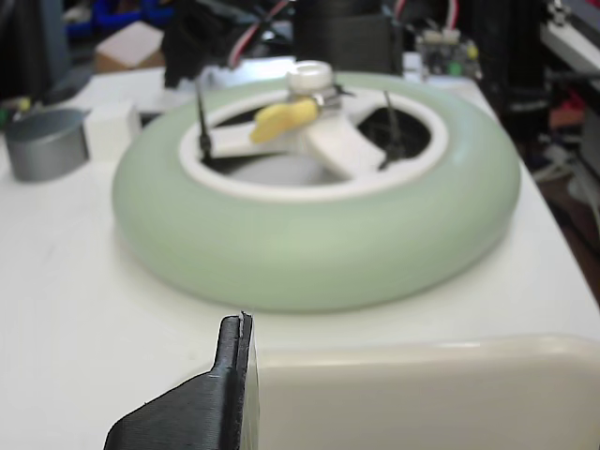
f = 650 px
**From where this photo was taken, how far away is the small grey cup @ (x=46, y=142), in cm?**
It's 50.2 centimetres away.

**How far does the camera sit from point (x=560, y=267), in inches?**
14.9 inches, roughly.

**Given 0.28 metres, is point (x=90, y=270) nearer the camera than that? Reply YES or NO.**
NO.

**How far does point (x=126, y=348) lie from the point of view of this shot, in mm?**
The camera is 336 millimetres from point (x=126, y=348).

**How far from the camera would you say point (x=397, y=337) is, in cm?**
34.2 centimetres.

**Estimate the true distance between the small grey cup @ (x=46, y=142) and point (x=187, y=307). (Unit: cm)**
My estimate is 23.9 centimetres.

